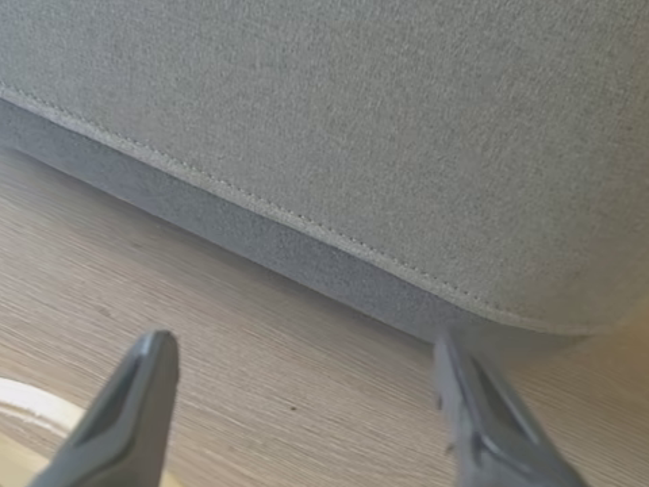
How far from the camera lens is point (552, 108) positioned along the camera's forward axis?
0.28 meters

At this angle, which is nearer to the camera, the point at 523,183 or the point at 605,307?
the point at 523,183

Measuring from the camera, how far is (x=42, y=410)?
210mm

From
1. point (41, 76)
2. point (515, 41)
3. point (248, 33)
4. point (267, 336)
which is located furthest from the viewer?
point (267, 336)

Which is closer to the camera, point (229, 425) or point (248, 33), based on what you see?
point (248, 33)

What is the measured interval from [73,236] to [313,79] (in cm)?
26.0

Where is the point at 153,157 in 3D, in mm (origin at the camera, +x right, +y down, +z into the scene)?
(-100, -50, 389)

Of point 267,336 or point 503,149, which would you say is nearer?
point 503,149

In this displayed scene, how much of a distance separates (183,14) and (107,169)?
0.14 m

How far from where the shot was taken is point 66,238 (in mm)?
486

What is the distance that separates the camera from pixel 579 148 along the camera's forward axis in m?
0.29

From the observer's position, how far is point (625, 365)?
51.9cm

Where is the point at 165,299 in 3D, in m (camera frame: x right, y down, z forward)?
(-0.112, 0.040, 0.465)

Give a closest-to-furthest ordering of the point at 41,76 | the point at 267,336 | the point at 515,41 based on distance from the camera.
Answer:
the point at 515,41, the point at 41,76, the point at 267,336

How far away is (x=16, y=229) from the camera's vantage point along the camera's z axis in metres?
0.48

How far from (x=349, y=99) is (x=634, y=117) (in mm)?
123

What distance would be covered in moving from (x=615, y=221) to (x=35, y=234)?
386 millimetres

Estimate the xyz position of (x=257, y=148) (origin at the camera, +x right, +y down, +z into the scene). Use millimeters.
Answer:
(-36, -50, 353)

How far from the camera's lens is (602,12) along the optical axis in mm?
255

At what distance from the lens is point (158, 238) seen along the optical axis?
50.3 centimetres

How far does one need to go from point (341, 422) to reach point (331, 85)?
223 millimetres

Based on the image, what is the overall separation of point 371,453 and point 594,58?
26.8cm

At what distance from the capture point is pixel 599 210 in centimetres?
30.3
